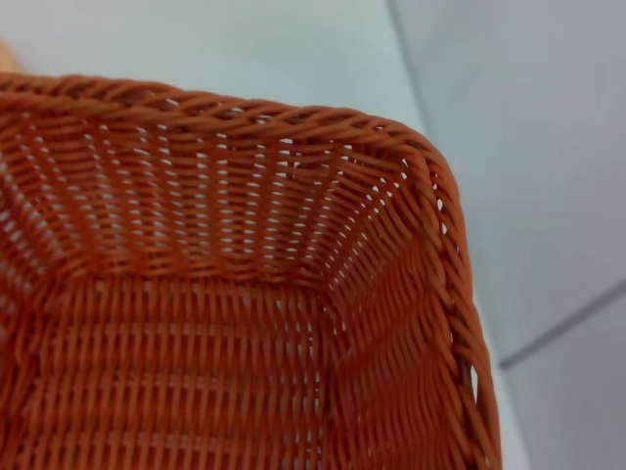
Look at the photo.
The z-distance from the camera to the surface at (251, 94) is 480 mm.
